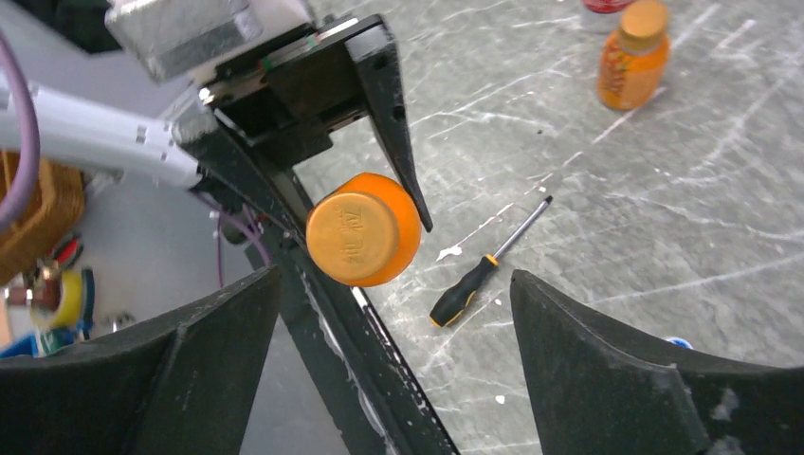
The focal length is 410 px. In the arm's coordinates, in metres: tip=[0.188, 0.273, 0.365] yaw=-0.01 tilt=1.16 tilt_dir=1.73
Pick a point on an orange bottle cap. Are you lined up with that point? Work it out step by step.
Orange bottle cap: at (353, 231)
Where the gripper would land if it went straight down: (518, 314)
Offset right in the image ≈ -0.025 m
Offset up in the image ≈ 0.022 m
Image right, in the arm's axes = (cos(yaw), sin(yaw)) = (cos(-0.01), sin(-0.01)) = (1.000, -0.010)
Image up, in the arm's axes = (-sin(yaw), cos(yaw)) = (0.010, 1.000)
Move = offset right × image right + offset up × image up = -0.025 × (1.000, -0.010) + 0.022 × (0.010, 1.000) = (-0.025, 0.022) m
New position = tip + move = (0.188, 0.273) + (-0.025, 0.022) = (0.163, 0.295) m
Length of the move = √((-0.025)² + 0.022²) = 0.033 m
Lined up (within 0.02 m)? 0.033 ≥ 0.02, so no
